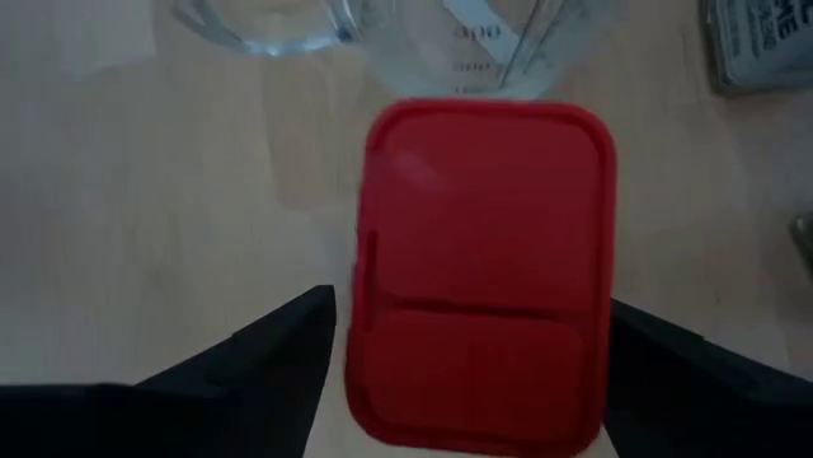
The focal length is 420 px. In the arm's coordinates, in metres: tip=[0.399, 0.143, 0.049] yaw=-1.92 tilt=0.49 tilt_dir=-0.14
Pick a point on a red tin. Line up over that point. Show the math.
Red tin: pixel (483, 275)
Where the gripper would land: (450, 301)
Gap right in the picture ≈ 0.006 m
Gap up in the picture ≈ 0.006 m
Picture right, in the arm's axes = (cos(yaw), sin(yaw)) = (cos(-1.92), sin(-1.92)) = (-0.342, -0.940)
Picture up, in the arm's axes = (-sin(yaw), cos(yaw)) = (0.940, -0.342)
Move = gap right · picture right + gap up · picture up = 0.006 · (-0.342, -0.940) + 0.006 · (0.940, -0.342) = (0.004, -0.008) m
Goal = tip + move = (0.399, 0.143) + (0.004, -0.008) = (0.403, 0.135) m
Distance to move = √(0.004² + (-0.008)²) = 0.009 m
Lined up already (within 0.02 m)? 0.009 < 0.02, so yes
